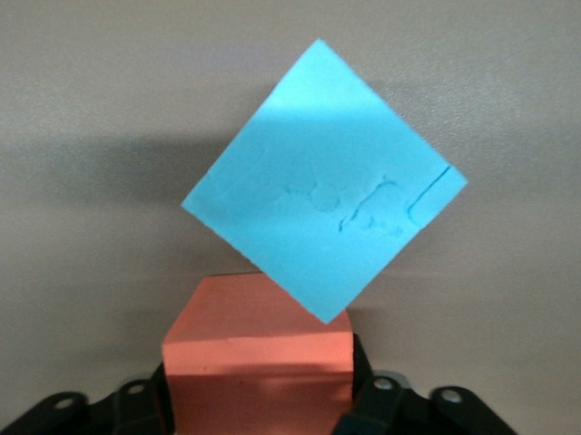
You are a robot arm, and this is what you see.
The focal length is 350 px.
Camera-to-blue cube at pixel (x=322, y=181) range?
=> ~0.101 m.
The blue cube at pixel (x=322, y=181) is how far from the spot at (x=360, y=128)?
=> ~0.018 m.
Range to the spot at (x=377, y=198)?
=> ~0.101 m.
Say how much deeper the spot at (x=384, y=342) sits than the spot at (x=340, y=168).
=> ~0.074 m.
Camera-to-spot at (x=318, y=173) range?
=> ~0.100 m.
